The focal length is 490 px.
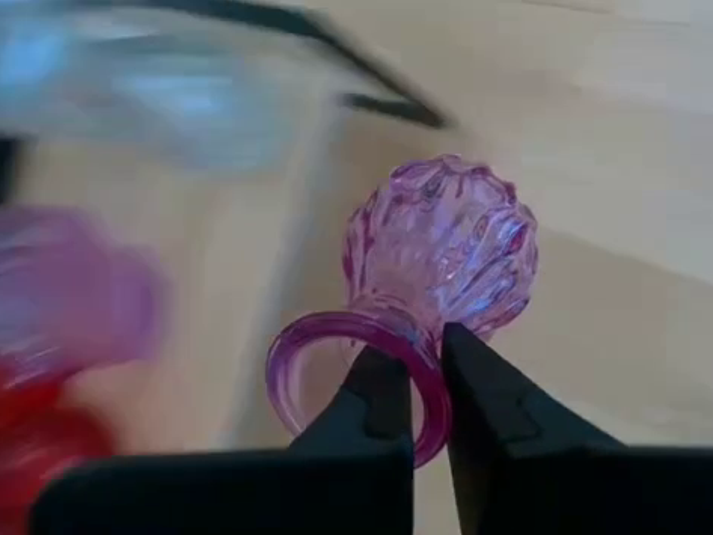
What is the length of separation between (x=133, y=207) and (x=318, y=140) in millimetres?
157

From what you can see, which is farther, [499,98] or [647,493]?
[499,98]

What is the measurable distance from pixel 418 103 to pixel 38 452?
0.339 meters

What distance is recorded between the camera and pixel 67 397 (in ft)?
1.076

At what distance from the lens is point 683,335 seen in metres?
0.290

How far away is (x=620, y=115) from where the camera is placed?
30.6 centimetres

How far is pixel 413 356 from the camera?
86 millimetres

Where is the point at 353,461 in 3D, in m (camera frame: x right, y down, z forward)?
(0.000, 0.014, 0.036)

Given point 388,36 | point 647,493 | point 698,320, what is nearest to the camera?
point 647,493

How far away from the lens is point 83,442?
299 millimetres

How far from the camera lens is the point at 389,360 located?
0.084m

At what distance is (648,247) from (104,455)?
0.365m

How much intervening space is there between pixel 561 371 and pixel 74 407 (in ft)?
1.050

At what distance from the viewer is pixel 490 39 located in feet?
1.141

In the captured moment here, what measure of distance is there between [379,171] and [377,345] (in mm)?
314

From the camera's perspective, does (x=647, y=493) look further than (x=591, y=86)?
No

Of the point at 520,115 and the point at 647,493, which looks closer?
the point at 647,493

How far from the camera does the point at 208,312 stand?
39.3cm

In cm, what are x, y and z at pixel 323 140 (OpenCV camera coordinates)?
(-2.8, -10.8, 41.7)

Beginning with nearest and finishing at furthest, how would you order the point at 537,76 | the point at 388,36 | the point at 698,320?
the point at 698,320
the point at 537,76
the point at 388,36

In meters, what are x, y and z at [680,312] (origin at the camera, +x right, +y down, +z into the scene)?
(0.200, 0.028, 0.291)

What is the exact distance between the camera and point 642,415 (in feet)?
0.984

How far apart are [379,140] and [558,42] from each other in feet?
0.477
